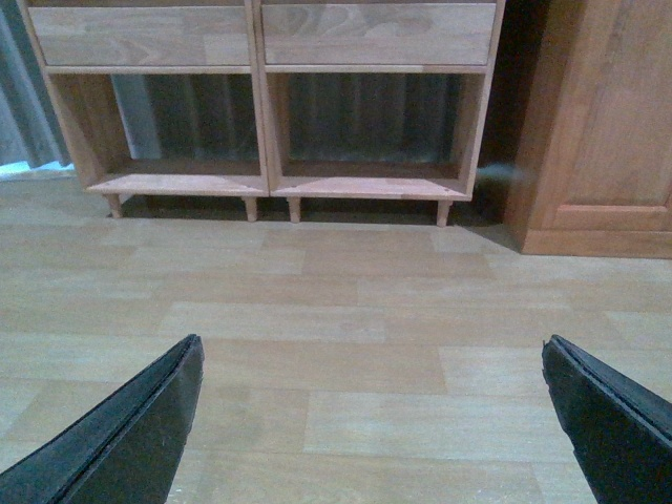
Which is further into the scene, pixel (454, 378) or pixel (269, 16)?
That's pixel (269, 16).
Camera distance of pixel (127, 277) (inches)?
The camera is 41.1 inches from pixel (127, 277).
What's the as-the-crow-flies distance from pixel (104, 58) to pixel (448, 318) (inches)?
Roughly 42.3 inches in a straight line.
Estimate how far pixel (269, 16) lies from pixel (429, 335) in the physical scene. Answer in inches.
About 33.0 inches.
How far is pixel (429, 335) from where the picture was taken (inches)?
Approximately 34.5 inches.
